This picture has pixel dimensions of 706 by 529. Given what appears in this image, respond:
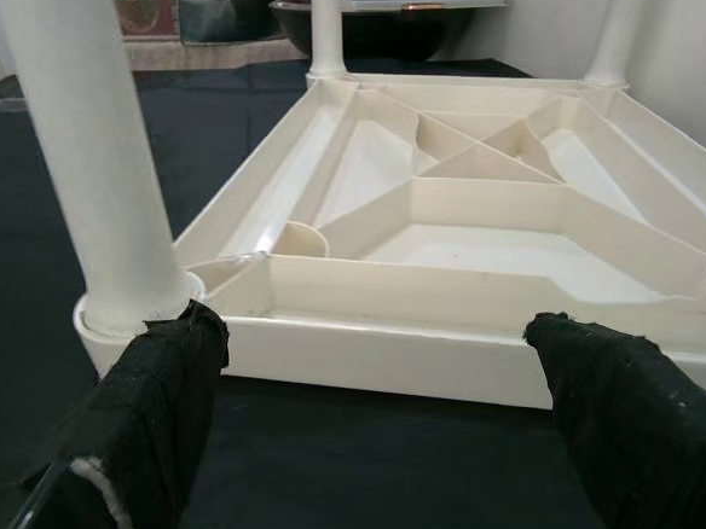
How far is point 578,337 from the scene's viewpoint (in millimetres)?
88

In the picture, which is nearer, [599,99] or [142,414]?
[142,414]

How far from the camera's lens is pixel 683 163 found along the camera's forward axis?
347 mm

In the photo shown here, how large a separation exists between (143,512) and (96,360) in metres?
0.147

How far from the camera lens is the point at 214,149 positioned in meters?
0.440

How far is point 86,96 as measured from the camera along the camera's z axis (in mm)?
146

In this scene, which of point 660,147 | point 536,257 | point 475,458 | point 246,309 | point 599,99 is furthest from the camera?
point 599,99

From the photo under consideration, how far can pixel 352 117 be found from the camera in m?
0.484

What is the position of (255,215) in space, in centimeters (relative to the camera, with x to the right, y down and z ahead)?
(-5.9, -3.0, 29.7)

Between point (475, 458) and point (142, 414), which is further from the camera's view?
point (475, 458)

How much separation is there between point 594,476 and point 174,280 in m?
0.159

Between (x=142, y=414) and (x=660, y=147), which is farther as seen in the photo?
(x=660, y=147)

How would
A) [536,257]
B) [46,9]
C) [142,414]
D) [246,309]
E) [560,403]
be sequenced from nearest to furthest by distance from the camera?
[142,414], [560,403], [46,9], [246,309], [536,257]

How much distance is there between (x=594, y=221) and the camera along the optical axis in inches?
11.26

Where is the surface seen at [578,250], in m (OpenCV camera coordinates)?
(0.133, -0.008, 0.288)

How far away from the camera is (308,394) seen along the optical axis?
0.200m

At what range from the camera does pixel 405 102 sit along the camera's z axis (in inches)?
19.60

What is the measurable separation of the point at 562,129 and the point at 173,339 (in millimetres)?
481

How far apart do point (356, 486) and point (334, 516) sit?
1.3cm

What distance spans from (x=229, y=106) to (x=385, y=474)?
48.1cm

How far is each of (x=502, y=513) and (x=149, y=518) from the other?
131mm

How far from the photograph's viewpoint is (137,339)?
8.3 centimetres

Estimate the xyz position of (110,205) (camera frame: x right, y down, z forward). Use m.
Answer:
(-0.081, -0.020, 0.163)
